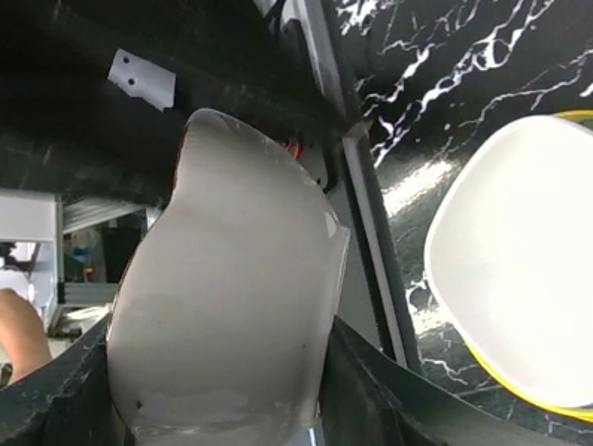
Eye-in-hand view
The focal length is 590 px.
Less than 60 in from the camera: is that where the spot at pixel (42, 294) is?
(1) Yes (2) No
2
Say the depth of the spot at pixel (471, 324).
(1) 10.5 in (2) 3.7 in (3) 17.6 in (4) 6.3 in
1
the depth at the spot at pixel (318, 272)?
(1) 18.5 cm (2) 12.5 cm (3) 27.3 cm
2
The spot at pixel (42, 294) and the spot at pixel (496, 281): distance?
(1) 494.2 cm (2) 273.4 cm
2
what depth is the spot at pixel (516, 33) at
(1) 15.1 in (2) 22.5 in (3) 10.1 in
1
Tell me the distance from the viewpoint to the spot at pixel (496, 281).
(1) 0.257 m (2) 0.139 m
1
